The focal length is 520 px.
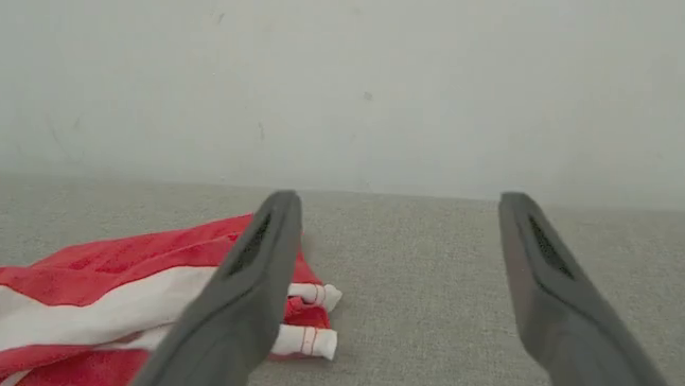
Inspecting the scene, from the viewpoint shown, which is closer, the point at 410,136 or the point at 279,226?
the point at 279,226

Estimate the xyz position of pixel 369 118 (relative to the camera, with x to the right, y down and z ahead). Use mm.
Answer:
(31, -83, 570)

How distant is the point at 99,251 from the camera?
33.7 cm

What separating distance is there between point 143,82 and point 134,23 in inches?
2.57

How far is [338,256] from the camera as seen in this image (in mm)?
362

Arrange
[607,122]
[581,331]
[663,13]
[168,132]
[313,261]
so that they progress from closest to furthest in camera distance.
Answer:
[581,331]
[313,261]
[663,13]
[607,122]
[168,132]

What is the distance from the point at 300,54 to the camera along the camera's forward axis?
554 millimetres

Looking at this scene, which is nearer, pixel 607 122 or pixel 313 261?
pixel 313 261

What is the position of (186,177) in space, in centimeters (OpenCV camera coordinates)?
(-18.9, -2.0, 66.8)

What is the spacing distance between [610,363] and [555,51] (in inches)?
18.91

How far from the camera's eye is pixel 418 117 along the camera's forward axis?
21.83 inches

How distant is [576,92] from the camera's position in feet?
1.639

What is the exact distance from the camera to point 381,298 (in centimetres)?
31.8

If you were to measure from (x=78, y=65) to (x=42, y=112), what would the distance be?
3.58 inches

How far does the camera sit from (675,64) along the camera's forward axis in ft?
1.513

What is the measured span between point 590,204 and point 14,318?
517 millimetres

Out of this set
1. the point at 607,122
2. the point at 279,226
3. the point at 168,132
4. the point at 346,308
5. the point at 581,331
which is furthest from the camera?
the point at 168,132

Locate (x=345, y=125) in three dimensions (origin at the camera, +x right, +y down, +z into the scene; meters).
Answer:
(0.004, -0.075, 0.581)

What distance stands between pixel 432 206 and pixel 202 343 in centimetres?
36.9

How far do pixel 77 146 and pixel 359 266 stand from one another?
1.600 ft

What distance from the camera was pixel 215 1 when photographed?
0.549m

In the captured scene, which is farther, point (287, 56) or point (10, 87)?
point (10, 87)

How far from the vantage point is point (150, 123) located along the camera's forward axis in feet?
2.107
